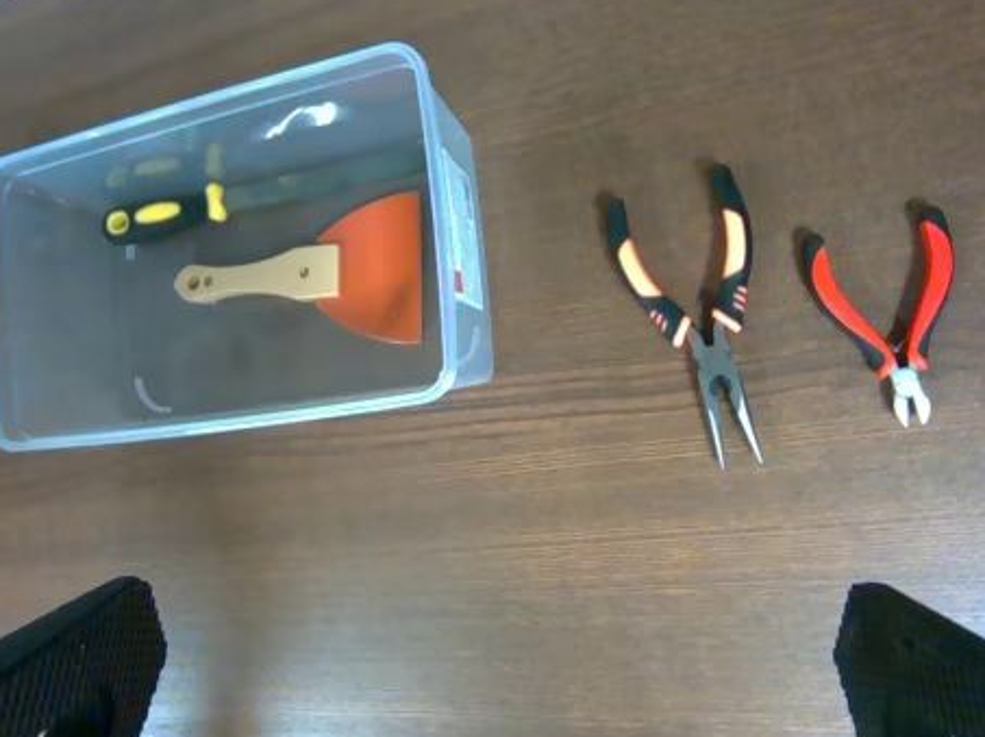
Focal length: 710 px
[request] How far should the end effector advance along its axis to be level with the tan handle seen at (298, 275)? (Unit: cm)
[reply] 37.0cm
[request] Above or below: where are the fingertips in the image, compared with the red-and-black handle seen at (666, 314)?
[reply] below
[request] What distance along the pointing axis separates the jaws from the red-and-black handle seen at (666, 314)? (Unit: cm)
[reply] 29.6cm
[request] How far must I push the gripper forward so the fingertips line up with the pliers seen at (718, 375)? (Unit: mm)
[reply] 278mm
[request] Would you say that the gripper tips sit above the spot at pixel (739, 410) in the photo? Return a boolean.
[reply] false
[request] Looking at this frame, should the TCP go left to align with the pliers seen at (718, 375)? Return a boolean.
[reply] false
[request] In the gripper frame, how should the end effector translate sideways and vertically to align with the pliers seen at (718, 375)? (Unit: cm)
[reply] right: 11.9cm; down: 9.7cm
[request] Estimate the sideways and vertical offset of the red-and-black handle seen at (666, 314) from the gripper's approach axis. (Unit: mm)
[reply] right: 91mm; down: 69mm
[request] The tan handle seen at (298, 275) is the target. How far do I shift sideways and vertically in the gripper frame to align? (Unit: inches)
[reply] left: 5.2in; down: 2.8in
